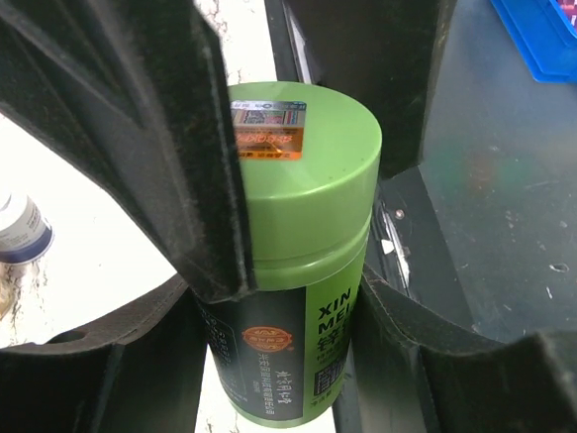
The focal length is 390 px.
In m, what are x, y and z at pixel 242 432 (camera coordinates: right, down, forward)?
(-0.036, 0.170, 0.302)

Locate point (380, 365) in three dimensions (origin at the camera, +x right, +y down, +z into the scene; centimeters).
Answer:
(2.0, 3.3, 8.4)

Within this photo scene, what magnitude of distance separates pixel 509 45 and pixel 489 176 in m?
0.31

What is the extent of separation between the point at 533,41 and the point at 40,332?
75.5 centimetres

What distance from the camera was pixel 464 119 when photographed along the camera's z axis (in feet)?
1.73

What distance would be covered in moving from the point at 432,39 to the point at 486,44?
26.05 inches

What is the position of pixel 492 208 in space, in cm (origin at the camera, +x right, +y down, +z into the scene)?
(24.5, -0.9, 45.7)

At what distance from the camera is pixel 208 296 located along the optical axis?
73 millimetres

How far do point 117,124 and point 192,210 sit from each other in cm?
1.5

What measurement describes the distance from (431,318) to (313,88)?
0.06 metres

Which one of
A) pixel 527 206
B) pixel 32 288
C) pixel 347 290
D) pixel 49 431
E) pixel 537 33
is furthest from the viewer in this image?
pixel 537 33

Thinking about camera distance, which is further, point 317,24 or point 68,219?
point 68,219

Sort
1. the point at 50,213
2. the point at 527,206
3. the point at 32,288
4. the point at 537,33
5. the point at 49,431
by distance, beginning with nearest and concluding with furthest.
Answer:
the point at 49,431, the point at 32,288, the point at 50,213, the point at 527,206, the point at 537,33

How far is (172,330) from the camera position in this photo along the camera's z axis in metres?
0.10

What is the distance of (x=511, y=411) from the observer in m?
0.04

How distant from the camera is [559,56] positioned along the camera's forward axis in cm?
56.1

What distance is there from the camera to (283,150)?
7.5 cm

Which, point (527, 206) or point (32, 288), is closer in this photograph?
point (32, 288)

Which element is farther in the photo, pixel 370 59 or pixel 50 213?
pixel 50 213

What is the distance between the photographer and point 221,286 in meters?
0.07

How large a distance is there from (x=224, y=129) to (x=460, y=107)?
0.56m

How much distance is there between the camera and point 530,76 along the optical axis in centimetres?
60.3

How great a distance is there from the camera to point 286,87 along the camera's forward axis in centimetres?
9.6
